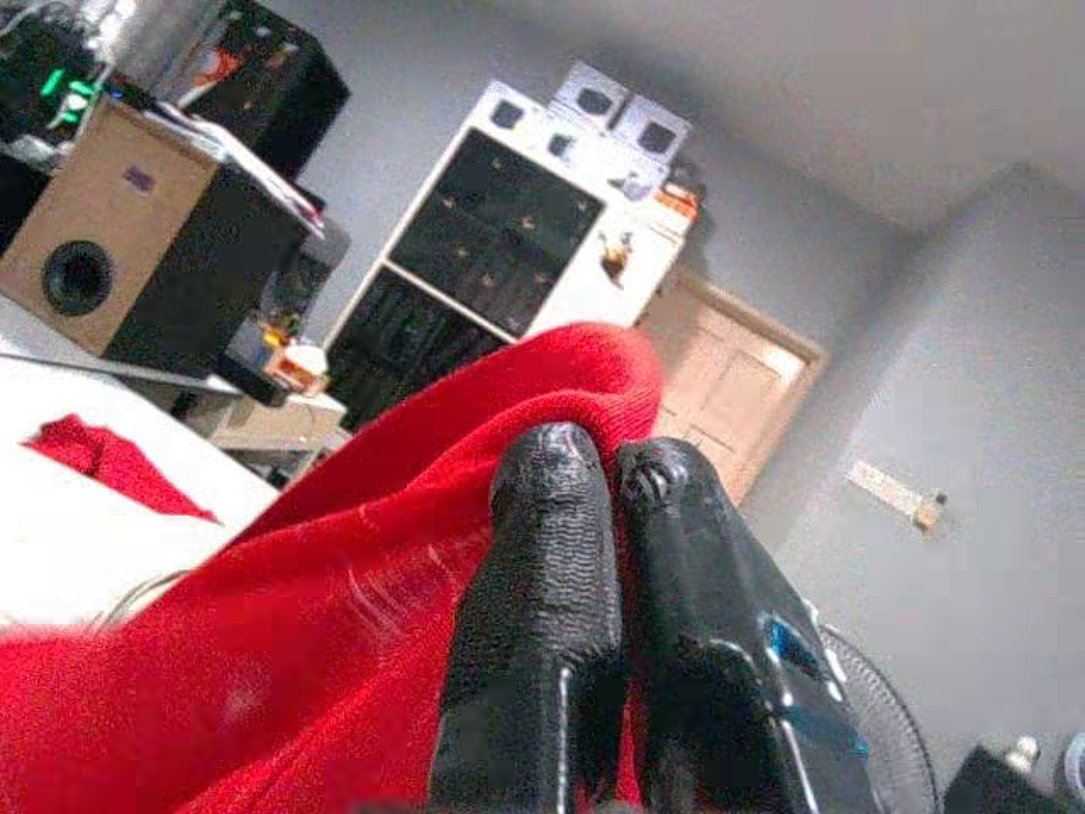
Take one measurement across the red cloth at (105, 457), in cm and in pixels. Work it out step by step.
Actual size ≈ 15.2 cm
Opposite edges: (43, 426), (190, 500)
Apparent size = √((190 − 43)² + (500 − 426)²) = 165 px
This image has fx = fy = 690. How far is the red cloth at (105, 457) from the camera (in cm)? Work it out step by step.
Depth = focal length × actual size / apparent size = 690 × 15.2 / 165 = 63.6 cm
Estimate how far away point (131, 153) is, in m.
0.939
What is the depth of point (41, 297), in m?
0.918
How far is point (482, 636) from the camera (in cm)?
6.2
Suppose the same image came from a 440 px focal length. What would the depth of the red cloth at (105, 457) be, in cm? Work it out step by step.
Depth = focal length × actual size / apparent size = 440 × 15.2 / 165 = 40.5 cm
